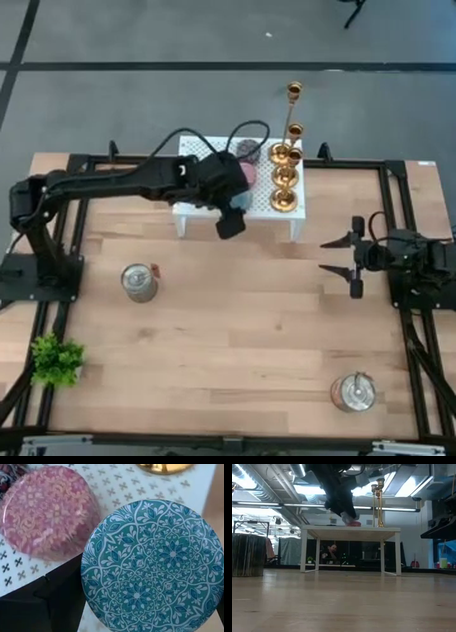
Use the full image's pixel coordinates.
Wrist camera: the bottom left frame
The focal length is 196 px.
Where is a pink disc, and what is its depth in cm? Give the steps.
Location: (49, 513)
Edges: (26, 554), (73, 470)
Size in pixels = √((73 - 26)² + (554 - 470)²) = 96 px
Physical size ≈ 6.1 cm
Depth = focal length × physical size / size in pixels = 196 × 6.1 / 96 = 12.5 cm
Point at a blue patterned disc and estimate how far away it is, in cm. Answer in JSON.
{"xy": [154, 574], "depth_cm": 8.1}
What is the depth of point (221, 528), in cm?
29.9
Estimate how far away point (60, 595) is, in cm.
6.8
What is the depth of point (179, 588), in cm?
8.1
